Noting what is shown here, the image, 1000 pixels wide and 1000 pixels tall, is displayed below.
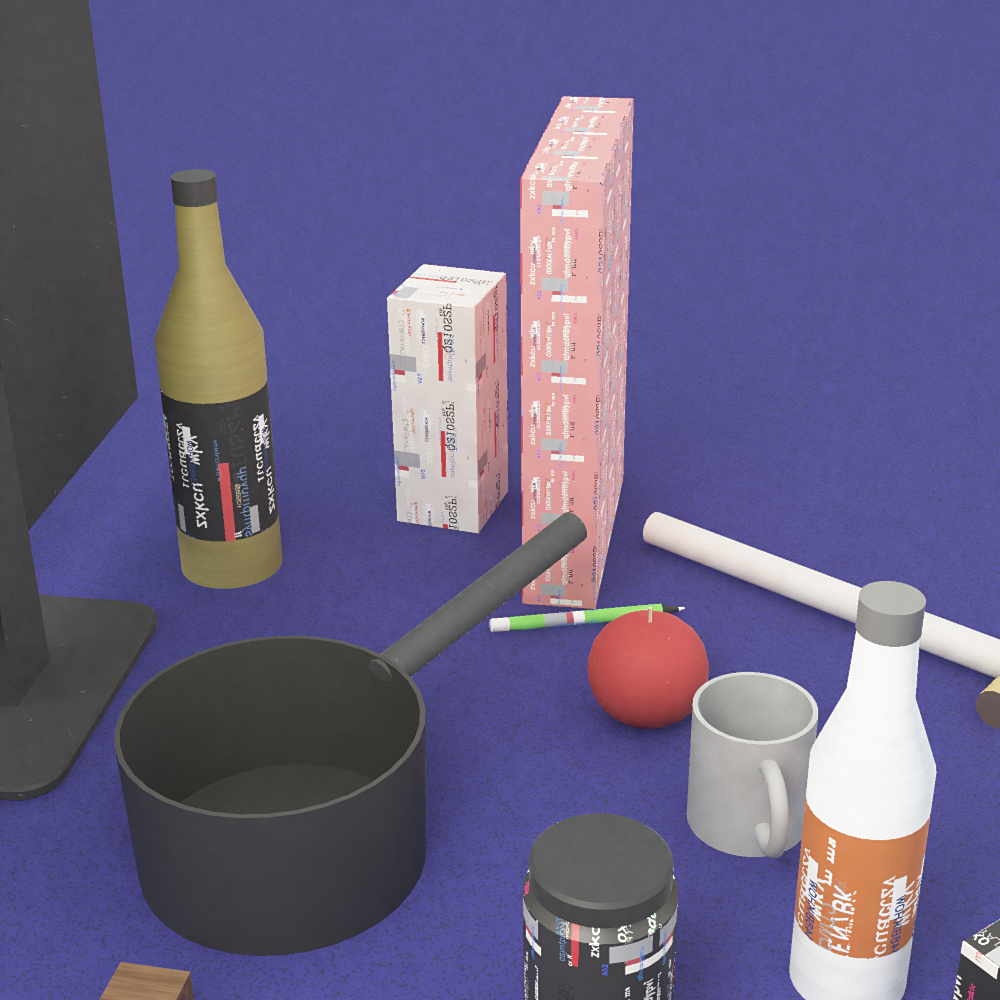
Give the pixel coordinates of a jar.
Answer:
(599, 912)

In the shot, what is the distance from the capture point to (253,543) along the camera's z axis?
120.2cm

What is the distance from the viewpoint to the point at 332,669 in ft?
3.215

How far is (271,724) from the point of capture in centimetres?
100.1

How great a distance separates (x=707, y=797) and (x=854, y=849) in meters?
0.162

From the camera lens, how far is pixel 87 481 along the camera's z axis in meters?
1.366

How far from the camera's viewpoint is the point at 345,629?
116.0 cm

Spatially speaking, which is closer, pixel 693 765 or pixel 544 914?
pixel 544 914

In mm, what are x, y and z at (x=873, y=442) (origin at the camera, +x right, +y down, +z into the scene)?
(322, -50, 1415)

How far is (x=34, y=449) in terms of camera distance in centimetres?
113.0

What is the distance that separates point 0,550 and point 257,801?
227 millimetres

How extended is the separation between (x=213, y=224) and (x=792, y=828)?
1.797ft

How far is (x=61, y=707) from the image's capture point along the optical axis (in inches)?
41.81

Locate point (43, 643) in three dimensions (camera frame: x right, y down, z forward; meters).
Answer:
(-0.306, 0.096, 1.099)

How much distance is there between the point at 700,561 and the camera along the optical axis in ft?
4.017

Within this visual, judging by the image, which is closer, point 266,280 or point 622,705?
point 622,705

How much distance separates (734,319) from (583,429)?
600 mm

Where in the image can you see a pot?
(291,757)
